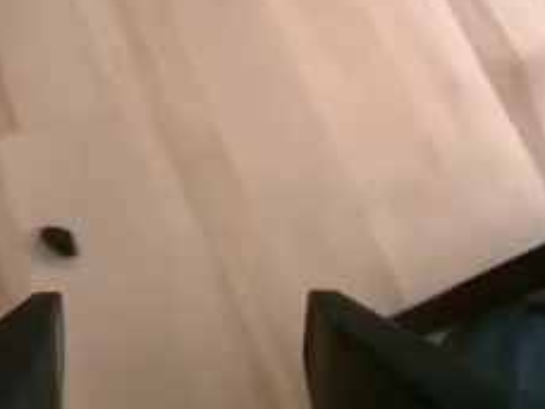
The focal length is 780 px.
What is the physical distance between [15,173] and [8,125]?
0.065 feet

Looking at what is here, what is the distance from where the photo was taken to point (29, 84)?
289 mm

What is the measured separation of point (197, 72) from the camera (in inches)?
12.56

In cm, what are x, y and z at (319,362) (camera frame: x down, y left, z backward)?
(2.0, -0.5, -10.3)

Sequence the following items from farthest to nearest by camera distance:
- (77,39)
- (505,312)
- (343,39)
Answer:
(343,39) > (77,39) > (505,312)

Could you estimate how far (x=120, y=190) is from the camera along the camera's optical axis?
0.944 ft

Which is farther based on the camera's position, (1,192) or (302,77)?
(302,77)

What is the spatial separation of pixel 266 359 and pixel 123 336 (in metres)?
0.053

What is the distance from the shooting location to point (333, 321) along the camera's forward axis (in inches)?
3.86

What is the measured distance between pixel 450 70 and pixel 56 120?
18.0 centimetres

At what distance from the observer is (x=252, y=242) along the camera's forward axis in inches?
11.81

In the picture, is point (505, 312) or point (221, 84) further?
point (221, 84)

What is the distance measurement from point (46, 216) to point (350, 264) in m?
0.118

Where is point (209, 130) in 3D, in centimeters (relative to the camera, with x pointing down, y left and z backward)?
(-3.0, 2.6, -31.1)

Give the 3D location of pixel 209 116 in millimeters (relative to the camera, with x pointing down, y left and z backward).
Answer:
(-36, 26, -314)

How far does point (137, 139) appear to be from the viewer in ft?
0.977

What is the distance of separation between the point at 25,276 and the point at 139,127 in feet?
0.247

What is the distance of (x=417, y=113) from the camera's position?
35.0cm

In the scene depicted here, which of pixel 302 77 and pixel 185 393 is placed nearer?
pixel 185 393

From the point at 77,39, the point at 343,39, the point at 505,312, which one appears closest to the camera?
the point at 505,312

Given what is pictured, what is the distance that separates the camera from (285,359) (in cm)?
28.8

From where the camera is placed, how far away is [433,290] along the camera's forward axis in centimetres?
32.1

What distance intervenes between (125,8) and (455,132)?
15.1 cm
